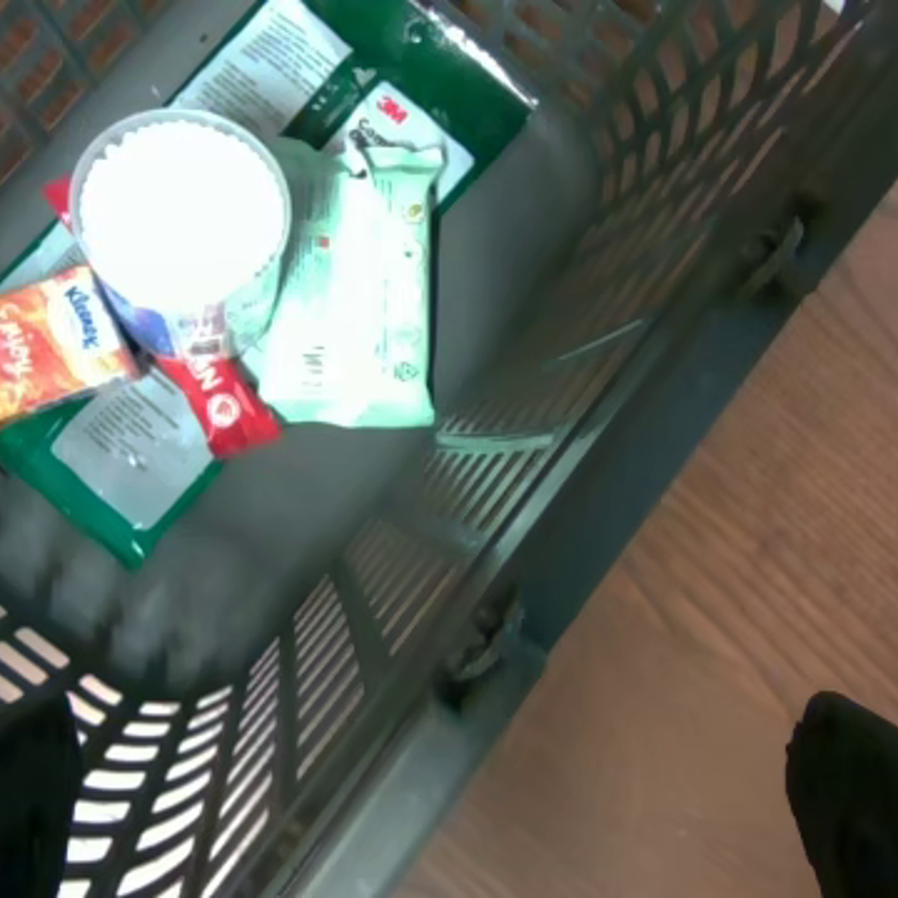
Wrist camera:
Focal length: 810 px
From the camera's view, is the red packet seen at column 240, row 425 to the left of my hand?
yes
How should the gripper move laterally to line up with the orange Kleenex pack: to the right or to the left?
left
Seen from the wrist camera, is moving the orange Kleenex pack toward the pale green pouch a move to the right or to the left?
right
